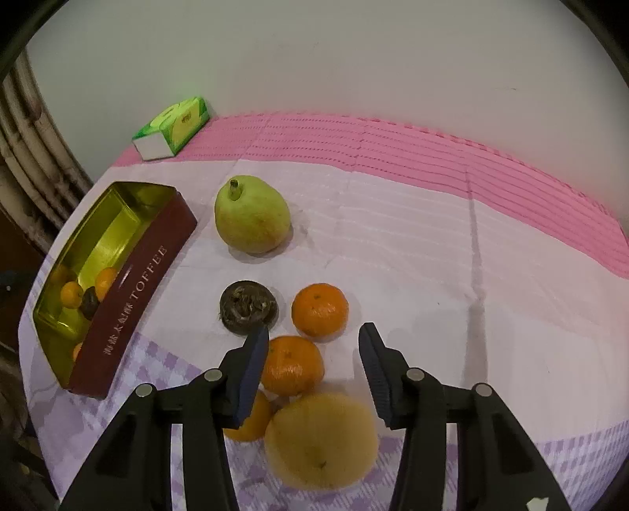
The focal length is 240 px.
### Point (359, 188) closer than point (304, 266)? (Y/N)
N

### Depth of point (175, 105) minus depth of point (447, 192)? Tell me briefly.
Approximately 10.1 centimeters.

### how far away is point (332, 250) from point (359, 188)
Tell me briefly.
Around 8.4 centimeters, point to point.

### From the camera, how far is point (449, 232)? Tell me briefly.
Around 20.9 centimeters.

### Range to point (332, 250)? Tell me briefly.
Close to 20.9 centimeters.

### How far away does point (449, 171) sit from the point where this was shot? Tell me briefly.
Estimated at 25.4 centimeters.

